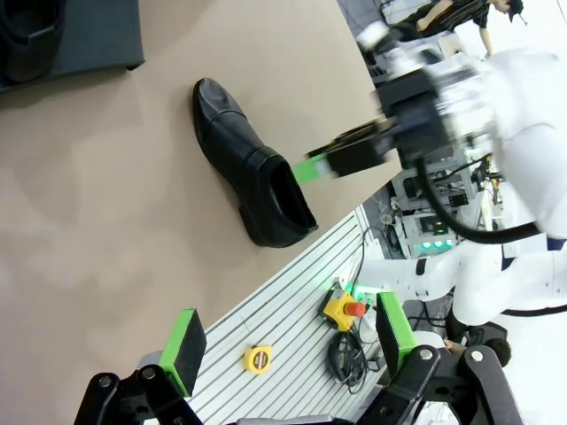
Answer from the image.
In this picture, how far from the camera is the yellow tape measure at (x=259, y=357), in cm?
The yellow tape measure at (x=259, y=357) is at a depth of 62.0 cm.
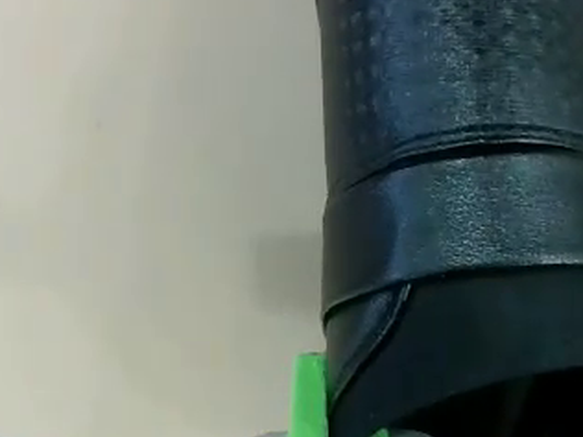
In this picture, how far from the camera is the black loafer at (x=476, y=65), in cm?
The black loafer at (x=476, y=65) is at a depth of 11.4 cm.
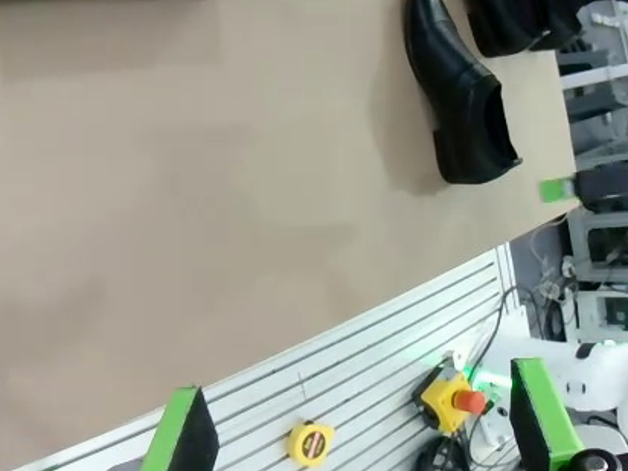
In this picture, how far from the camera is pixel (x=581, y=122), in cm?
Pixel (x=581, y=122) is at a depth of 274.8 cm.
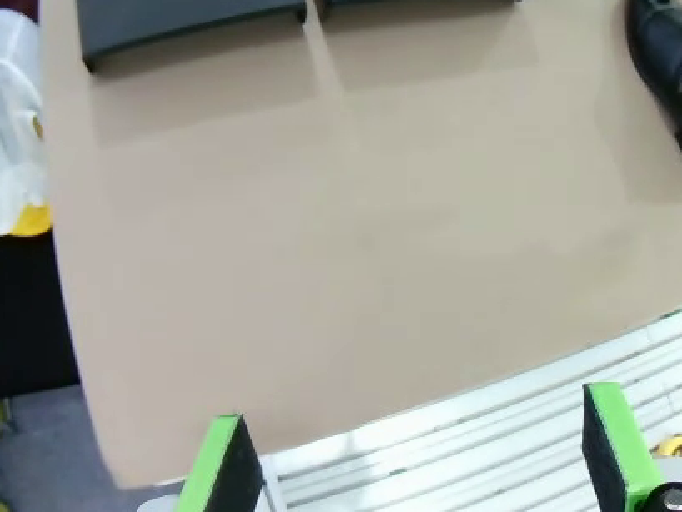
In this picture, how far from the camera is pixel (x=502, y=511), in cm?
Pixel (x=502, y=511) is at a depth of 62.1 cm.
